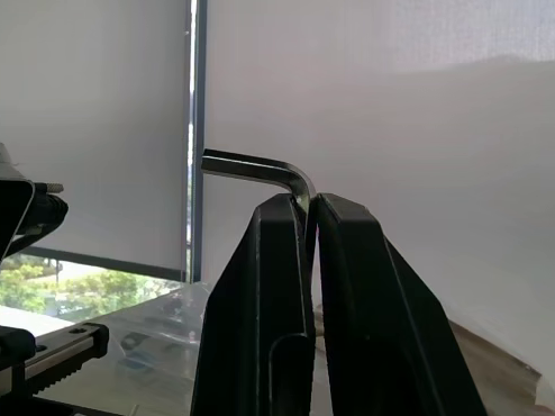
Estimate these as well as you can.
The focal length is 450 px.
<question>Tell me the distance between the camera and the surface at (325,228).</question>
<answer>8.3 cm.</answer>
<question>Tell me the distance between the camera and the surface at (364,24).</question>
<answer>61.2 cm.</answer>
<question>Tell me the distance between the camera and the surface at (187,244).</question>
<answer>76.7 cm.</answer>
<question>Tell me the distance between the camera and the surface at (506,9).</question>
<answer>54.0 cm.</answer>
